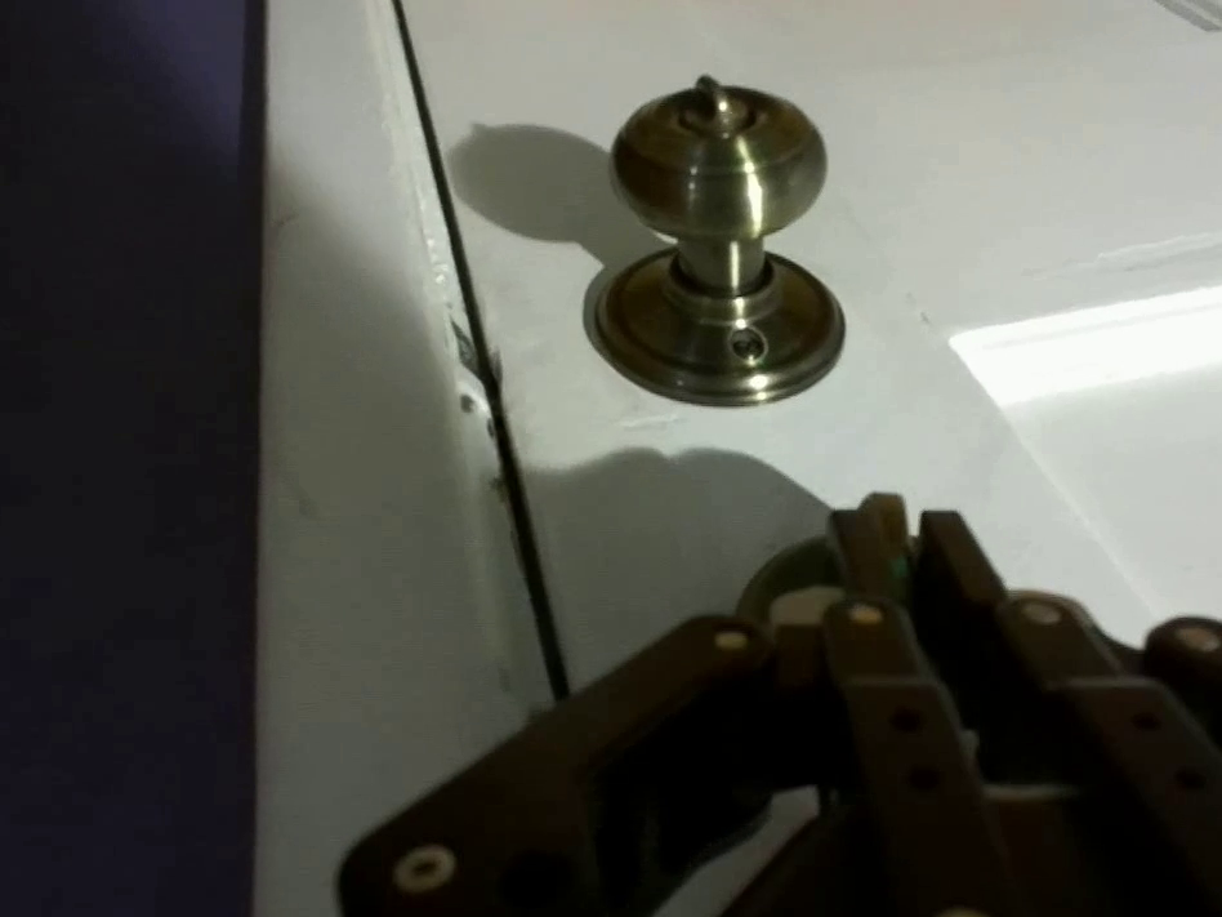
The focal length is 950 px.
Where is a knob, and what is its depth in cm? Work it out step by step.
Pixel: (719, 320)
Opposite edges: (718, 83), (718, 404)
Apparent span = 404 - 83 = 321 px
Physical span ≈ 7.7 cm
Distance = focal length * physical span / apparent span = 950 * 7.7 / 321 = 22.8 cm
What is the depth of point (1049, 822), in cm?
9.1
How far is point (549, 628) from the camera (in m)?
0.202
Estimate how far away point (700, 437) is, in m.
0.236
